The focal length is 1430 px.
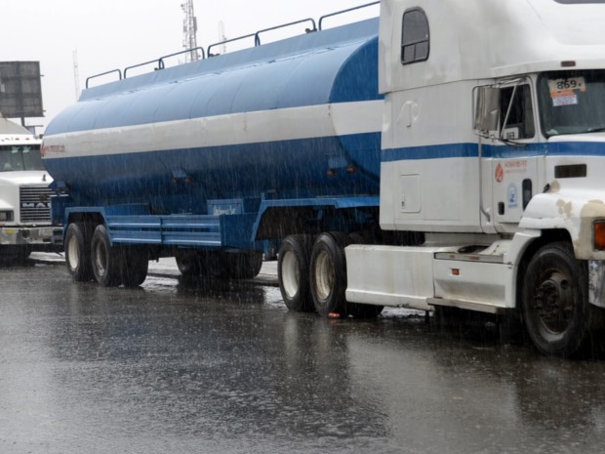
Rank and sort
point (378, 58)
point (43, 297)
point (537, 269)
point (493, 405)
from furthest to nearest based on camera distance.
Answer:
point (43, 297)
point (378, 58)
point (537, 269)
point (493, 405)

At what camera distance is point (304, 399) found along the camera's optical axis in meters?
10.3

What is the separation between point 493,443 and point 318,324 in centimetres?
718

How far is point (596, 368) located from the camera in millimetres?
11682

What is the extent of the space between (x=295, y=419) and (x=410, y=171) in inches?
226

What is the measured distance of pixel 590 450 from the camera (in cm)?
824

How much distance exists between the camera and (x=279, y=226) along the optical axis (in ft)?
59.6

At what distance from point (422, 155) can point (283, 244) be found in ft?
11.1

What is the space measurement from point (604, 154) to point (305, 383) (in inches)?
128

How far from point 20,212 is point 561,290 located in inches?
755

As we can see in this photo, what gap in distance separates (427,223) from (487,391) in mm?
4155

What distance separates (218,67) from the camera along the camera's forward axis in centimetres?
2002

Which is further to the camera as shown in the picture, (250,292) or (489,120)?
(250,292)

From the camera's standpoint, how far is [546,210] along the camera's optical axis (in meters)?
12.3

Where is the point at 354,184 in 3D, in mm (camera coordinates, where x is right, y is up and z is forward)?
(580, 480, 16065)

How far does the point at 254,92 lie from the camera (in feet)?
58.9

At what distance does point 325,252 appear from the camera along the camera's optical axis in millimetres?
16487

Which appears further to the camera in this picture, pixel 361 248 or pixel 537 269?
pixel 361 248

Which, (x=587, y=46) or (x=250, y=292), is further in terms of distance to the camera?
(x=250, y=292)

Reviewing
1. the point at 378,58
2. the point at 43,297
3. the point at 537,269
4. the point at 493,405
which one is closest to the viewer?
the point at 493,405

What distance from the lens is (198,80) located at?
20157 mm

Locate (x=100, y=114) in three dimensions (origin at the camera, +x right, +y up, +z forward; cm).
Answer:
(-329, 183, 2316)

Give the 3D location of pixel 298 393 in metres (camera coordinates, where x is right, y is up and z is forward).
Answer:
(-0.03, -1.23, 10.56)
